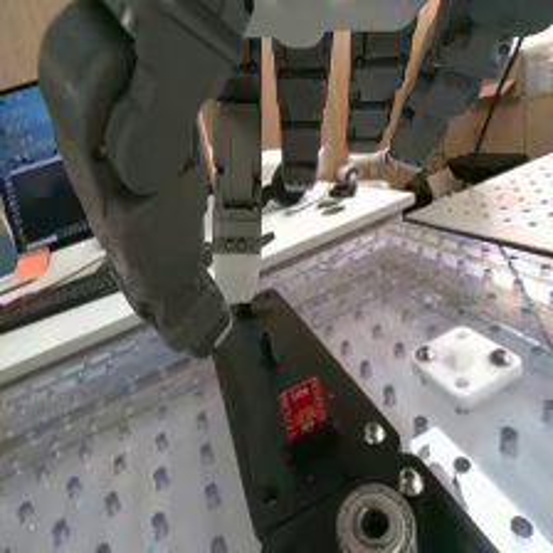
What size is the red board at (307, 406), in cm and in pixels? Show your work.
Actual span ≈ 2.1 cm
Edge pixels: (282, 413), (325, 403)
Span in pixels = √((325 − 282)² + (413 − 403)²) = 44 px
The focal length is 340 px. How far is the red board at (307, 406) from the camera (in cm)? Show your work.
Distance from the camera = focal length × actual span / span in pixels = 340 × 2.1 / 44 = 16.2 cm
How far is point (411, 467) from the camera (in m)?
0.132
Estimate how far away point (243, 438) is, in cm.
16.9
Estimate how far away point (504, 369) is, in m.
0.163
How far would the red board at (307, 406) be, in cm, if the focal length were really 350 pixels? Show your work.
Distance from the camera = focal length × actual span / span in pixels = 350 × 2.1 / 44 = 16.7 cm
